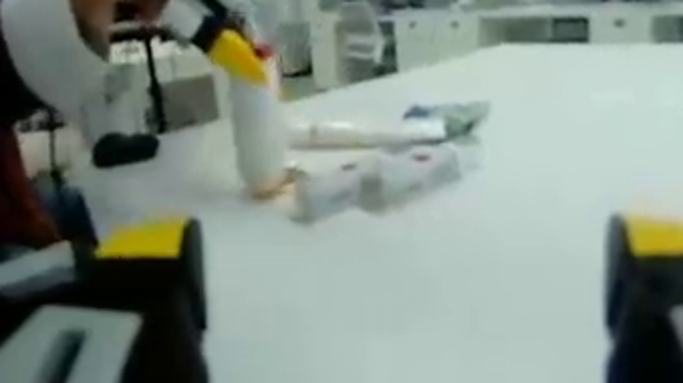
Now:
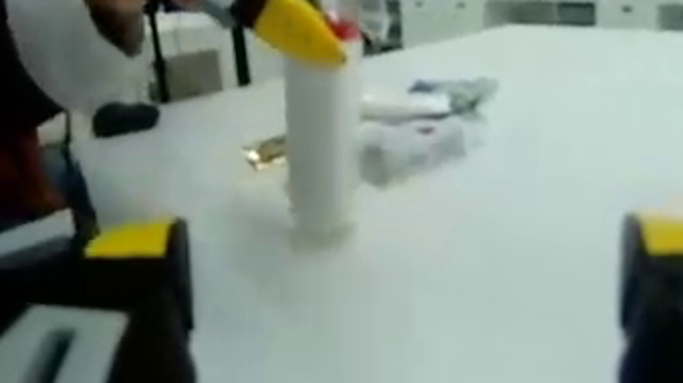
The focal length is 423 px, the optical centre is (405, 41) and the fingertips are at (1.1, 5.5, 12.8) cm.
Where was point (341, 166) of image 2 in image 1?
[340, 194]
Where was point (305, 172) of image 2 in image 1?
[306, 201]
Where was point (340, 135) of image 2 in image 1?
[338, 163]
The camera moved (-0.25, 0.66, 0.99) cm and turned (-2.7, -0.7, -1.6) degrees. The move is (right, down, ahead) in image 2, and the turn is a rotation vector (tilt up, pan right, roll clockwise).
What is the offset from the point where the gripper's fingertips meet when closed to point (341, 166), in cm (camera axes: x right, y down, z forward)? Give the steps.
In image 1: (340, 194)
Lens distortion: small
Without the rotation = (340, 194) rotated by (2.7, 0.7, 1.6) degrees = (342, 170)
Shift in y = 170 - 166 = 4 px, too small to triangulate
Depth ~ 24.1 cm
Right of the camera ~ -3.8 cm
Down from the camera ~ 7.4 cm
Offset = (right, down, depth) - fingertips = (-3.8, 7.4, 24.1) - (1.1, 5.5, 12.8) = (-4.9, 1.9, 11.3) cm
Would closing now pinch that exact spot? no
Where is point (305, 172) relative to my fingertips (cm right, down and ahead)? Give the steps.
In image 1: (306, 201)
Lens distortion: small
Without the rotation = (306, 201) rotated by (2.7, 0.7, 1.6) degrees = (309, 176)
Shift in x = 309 - 305 = 4 px, too small to triangulate
Depth ~ 23.8 cm
Right of the camera ~ -6.0 cm
Down from the camera ~ 7.8 cm
Offset = (right, down, depth) - fingertips = (-6.0, 7.8, 23.8) - (1.1, 5.5, 12.8) = (-7.1, 2.3, 11.0) cm
Would closing now pinch that exact spot? no
